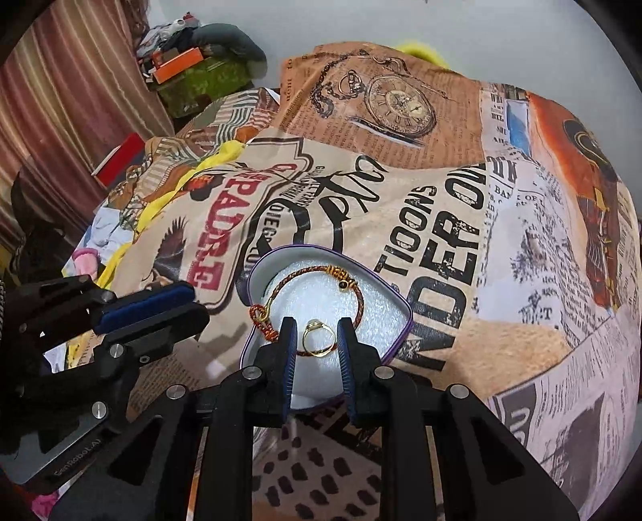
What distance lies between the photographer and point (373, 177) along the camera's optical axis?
0.904 feet

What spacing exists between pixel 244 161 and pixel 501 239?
1.147ft

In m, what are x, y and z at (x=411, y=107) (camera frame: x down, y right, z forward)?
(-0.268, 0.167, 0.334)

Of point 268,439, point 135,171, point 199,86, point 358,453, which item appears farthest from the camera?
point 199,86

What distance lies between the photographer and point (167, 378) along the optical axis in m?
0.159

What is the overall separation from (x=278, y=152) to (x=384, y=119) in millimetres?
176

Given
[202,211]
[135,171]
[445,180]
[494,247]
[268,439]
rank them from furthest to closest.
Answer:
[135,171], [202,211], [445,180], [494,247], [268,439]

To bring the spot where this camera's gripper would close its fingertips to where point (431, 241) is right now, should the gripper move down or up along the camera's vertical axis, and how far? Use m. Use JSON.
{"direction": "up", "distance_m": 0.054}

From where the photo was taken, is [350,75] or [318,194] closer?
[318,194]

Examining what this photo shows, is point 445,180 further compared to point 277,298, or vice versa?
point 445,180

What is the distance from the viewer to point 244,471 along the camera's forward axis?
41mm

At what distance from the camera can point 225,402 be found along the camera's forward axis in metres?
0.063

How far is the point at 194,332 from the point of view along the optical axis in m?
0.108

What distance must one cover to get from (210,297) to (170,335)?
0.105 m

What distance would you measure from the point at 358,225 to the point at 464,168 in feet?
0.481

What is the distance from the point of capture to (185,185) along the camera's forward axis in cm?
25.1

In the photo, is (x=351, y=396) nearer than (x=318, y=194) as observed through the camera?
Yes

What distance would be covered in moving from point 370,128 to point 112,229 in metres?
0.706

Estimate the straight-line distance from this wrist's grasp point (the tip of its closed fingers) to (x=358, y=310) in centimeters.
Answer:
3.0

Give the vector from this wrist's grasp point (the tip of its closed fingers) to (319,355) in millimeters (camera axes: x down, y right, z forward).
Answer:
(14, 3, 3)

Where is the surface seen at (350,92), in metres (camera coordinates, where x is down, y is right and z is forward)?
(-0.282, 0.062, 0.331)

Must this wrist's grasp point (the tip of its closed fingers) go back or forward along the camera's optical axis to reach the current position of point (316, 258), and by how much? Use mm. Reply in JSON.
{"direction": "forward", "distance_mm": 26}

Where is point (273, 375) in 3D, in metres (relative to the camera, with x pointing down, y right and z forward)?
(0.038, -0.014, 0.079)

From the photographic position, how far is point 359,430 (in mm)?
109

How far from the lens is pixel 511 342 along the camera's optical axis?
0.353ft

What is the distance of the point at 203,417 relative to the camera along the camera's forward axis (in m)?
0.062

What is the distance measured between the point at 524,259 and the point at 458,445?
0.534ft
